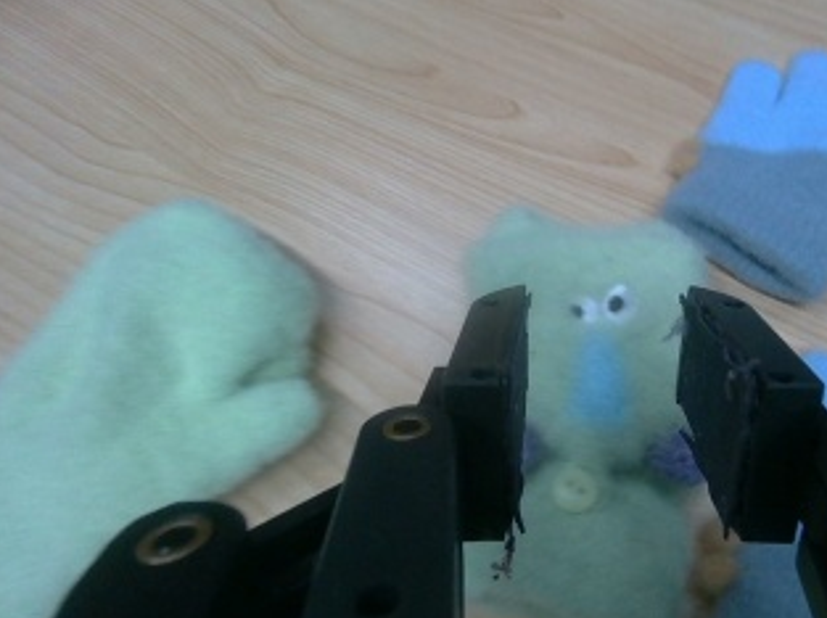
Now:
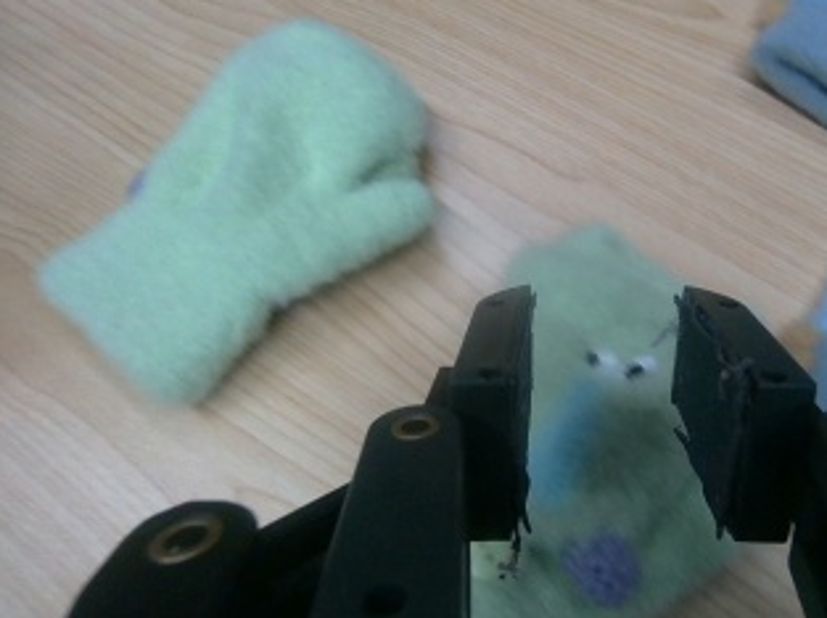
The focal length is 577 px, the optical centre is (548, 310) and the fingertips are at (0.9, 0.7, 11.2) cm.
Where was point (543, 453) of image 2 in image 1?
out of view
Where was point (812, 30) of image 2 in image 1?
[721, 188]
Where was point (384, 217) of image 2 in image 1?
[261, 430]
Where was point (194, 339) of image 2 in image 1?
[22, 605]
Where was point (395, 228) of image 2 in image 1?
[273, 441]
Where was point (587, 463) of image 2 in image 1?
out of view
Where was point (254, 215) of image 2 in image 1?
[109, 440]
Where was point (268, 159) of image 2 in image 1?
[131, 370]
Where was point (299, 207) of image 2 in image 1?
[166, 423]
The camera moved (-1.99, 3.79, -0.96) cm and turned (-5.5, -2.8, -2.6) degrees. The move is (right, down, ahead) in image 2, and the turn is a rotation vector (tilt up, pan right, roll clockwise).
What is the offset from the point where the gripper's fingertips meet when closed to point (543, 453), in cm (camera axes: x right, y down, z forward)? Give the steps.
Match in image 1: out of view, so can't triangulate
Estimated depth ≈ 10.3 cm
Right of the camera = (x − centre x) × depth ÷ focal length = (543 − 548) × 10.3 ÷ 577 = -0.1 cm
Down from the camera = (y − centre y) × depth ÷ focal length = (453 − 310) × 10.3 ÷ 577 = 2.6 cm
From the fingertips = (right, down, depth) − fingertips = (-0.1, 2.6, 10.3) − (0.9, 0.7, 11.2) = (-1.0, 1.9, -0.9) cm
Between the fingers? maybe
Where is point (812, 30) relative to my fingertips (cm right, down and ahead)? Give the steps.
Match in image 1: (721, 188)
Lens distortion: small
Corrected for the turn = (721, 188) rotated by (5.5, 2.8, 2.6) degrees = (764, 135)
Parallax in y = 135 − 30 = 105 px
Pixels from centre = 135 − 310 = -175 px
Depth = (focal length × move down − pixels from centre × move ahead) ÷ parallax = (577 × 3.79 − (-175) × (-0.96)) ÷ 105 = (2186.83 − 168) ÷ 105 = 2018.83 ÷ 105 = 19.2 cm
Right of the camera ≈ 8.9 cm
Down from the camera ≈ -9.5 cm
From the fingertips = (right, down, depth) − fingertips = (8.9, -9.5, 19.2) − (0.9, 0.7, 11.2) = (8.0, -10.2, 8.0) cm
Between the fingers? no
